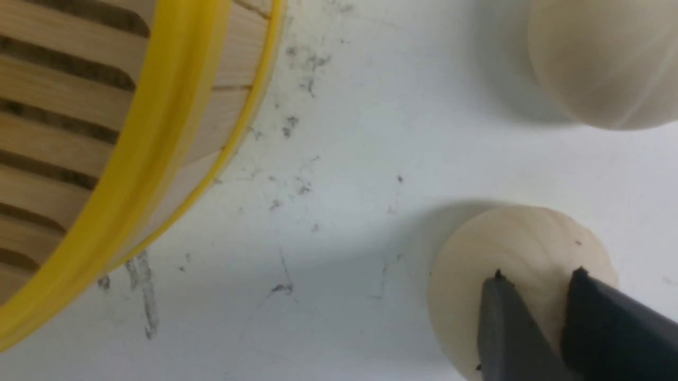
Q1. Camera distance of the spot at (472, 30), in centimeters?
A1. From the viewpoint of this photo, the spot at (472, 30) is 13.6 centimeters away.

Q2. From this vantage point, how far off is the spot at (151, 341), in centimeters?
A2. The estimated depth of the spot at (151, 341) from the camera is 16.2 centimeters.

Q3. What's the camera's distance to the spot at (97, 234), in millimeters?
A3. The camera is separated from the spot at (97, 234) by 87 millimeters.

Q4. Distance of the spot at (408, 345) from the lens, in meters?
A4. The range from the camera to the spot at (408, 345) is 0.158 meters.

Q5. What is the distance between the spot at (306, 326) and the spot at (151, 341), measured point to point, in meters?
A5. The actual distance between the spot at (306, 326) and the spot at (151, 341) is close to 0.053 meters.

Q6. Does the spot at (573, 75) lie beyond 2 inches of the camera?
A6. Yes.

